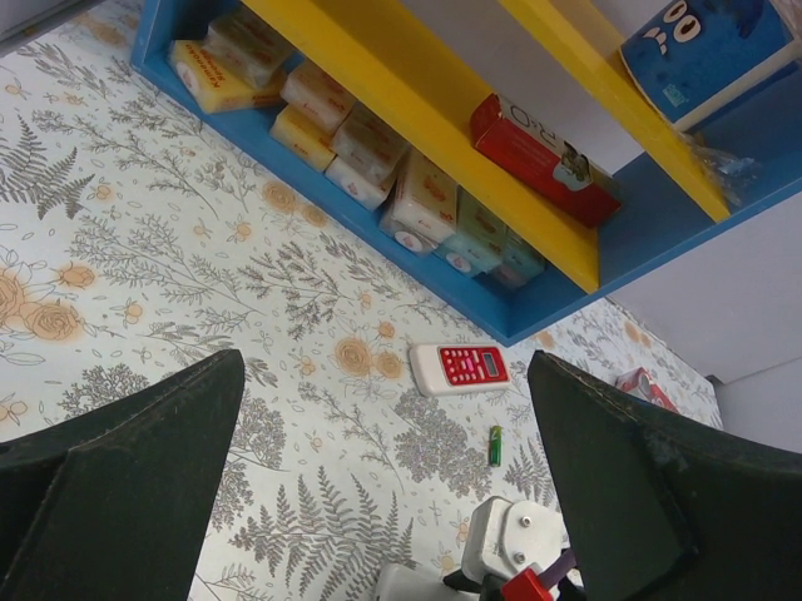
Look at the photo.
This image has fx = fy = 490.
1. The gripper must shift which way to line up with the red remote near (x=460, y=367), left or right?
right
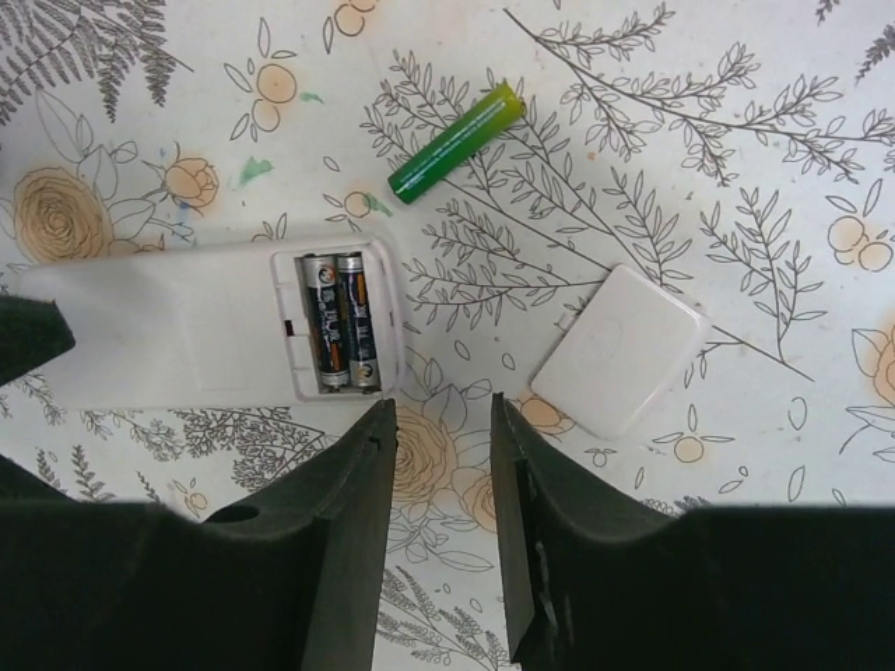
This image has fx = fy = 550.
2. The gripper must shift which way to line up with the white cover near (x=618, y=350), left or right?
right
